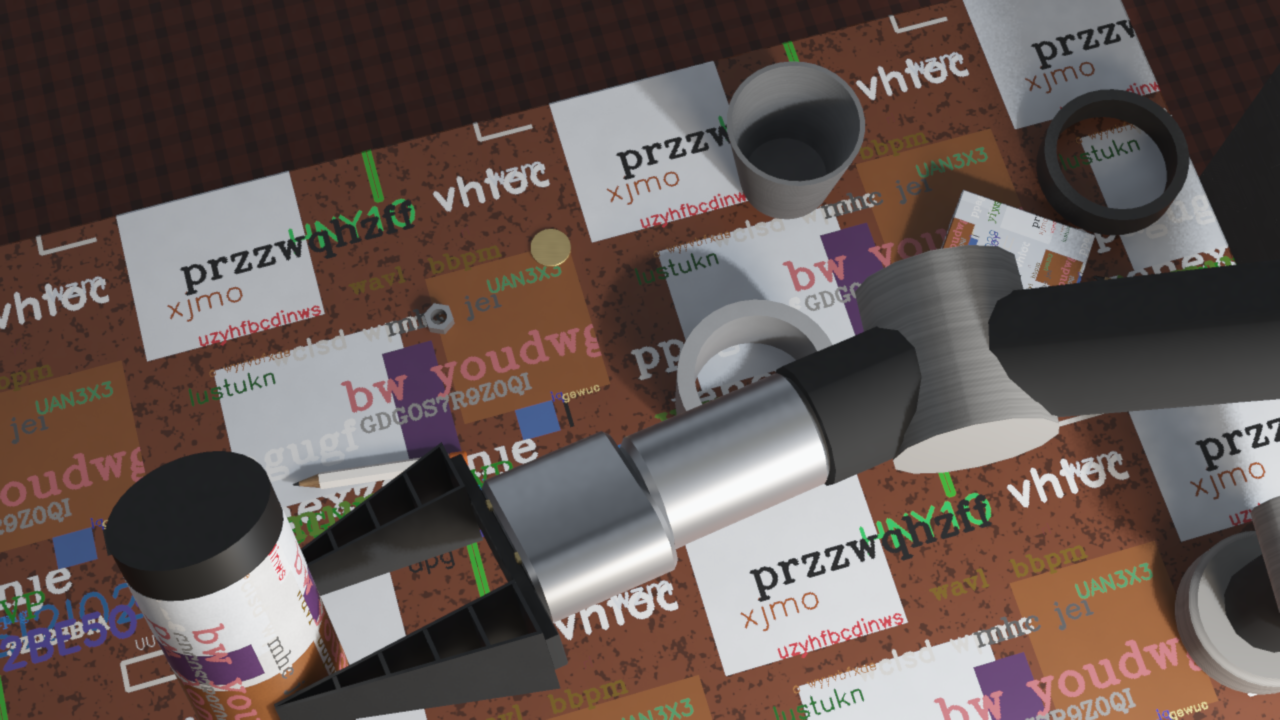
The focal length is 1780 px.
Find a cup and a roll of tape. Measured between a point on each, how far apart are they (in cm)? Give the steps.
Cup: pixel (793, 136), depth ≈ 114.0 cm
Roll of tape: pixel (1134, 115), depth ≈ 114.2 cm
Gap in the image plane ≈ 21.9 cm
Depth gap = 114.2 - 114.0 = 0.2 cm
Straight-line distance = √(gap in the image plane² + depth gap²) = √(21.9² + 0.2²) = 21.9 cm
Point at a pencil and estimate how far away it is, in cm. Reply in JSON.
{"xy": [361, 474], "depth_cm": 106.1}
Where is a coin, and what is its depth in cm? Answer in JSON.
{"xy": [550, 248], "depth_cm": 111.8}
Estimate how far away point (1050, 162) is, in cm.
111.6
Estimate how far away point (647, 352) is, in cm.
109.8
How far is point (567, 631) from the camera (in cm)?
104.0
